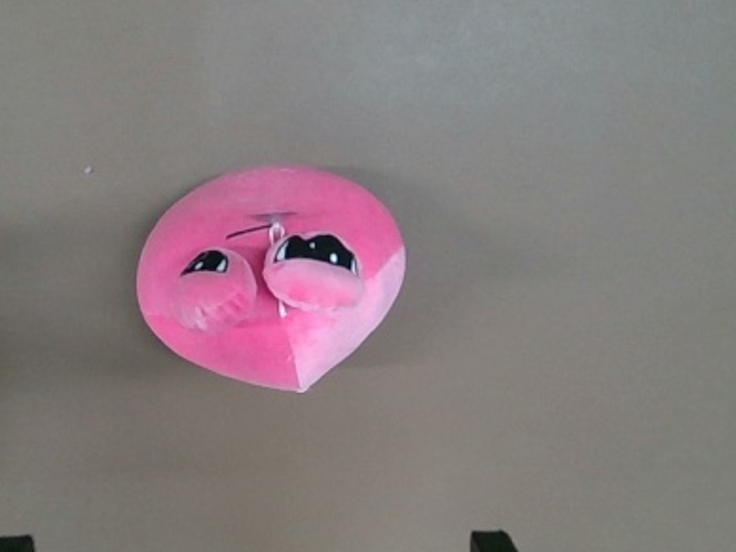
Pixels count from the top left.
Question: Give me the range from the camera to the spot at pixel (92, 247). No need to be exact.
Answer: roughly 572 mm

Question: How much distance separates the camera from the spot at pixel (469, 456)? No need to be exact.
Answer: roughly 637 mm

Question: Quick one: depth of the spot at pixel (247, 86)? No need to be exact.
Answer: roughly 555 mm

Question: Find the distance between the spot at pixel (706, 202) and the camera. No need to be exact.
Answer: roughly 603 mm

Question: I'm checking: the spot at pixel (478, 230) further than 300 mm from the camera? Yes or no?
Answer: yes

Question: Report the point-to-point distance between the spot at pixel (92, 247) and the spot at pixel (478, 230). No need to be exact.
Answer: roughly 309 mm

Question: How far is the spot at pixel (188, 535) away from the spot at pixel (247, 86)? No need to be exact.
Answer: roughly 388 mm

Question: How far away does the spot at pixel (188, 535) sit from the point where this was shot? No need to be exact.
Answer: roughly 634 mm

